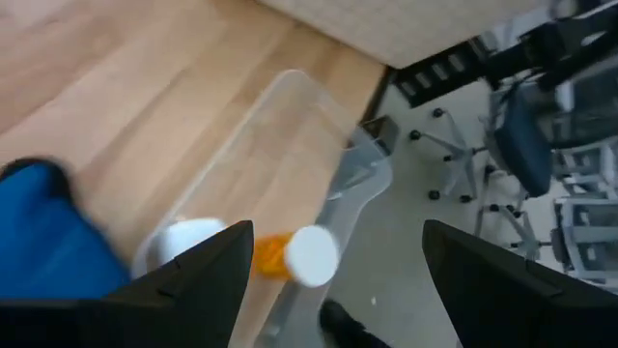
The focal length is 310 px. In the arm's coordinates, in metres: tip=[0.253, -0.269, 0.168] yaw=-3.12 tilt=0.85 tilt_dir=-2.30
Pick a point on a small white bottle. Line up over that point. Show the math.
Small white bottle: pixel (188, 237)
Where the gripper would land: (187, 242)
Offset right in the picture ≈ -0.018 m
Offset up in the picture ≈ 0.001 m
Picture right, in the arm's axes = (cos(yaw), sin(yaw)) = (cos(-3.12), sin(-3.12)) = (-1.000, -0.022)
Picture up, in the arm's axes = (-sin(yaw), cos(yaw)) = (0.022, -1.000)
Move = offset right * picture right + offset up * picture up = -0.018 * (-1.000, -0.022) + 0.001 * (0.022, -1.000) = (0.018, -0.001) m
Target = tip + move = (0.253, -0.269) + (0.018, -0.001) = (0.271, -0.270) m
Length of the move = sqrt(0.018^2 + (-0.001)^2) = 0.018 m
Lined up before moving (within 0.02 m)? 0.018 < 0.02, so yes
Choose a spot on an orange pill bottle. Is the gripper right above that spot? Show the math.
Orange pill bottle: pixel (295, 256)
Where the gripper would land: (187, 242)
Offset right in the picture ≈ 0.054 m
Offset up in the picture ≈ -0.010 m
Picture right, in the arm's axes = (cos(yaw), sin(yaw)) = (cos(-3.12), sin(-3.12)) = (-1.000, -0.022)
Picture up, in the arm's axes = (-sin(yaw), cos(yaw)) = (0.022, -1.000)
Move = offset right * picture right + offset up * picture up = 0.054 * (-1.000, -0.022) + (-0.010) * (0.022, -1.000) = (-0.054, 0.009) m
Target = tip + move = (0.253, -0.269) + (-0.054, 0.009) = (0.199, -0.260) m
Length of the move = sqrt((-0.054)^2 + 0.009^2) = 0.055 m
Lined up (within 0.02 m)? 0.055 >= 0.02, so no
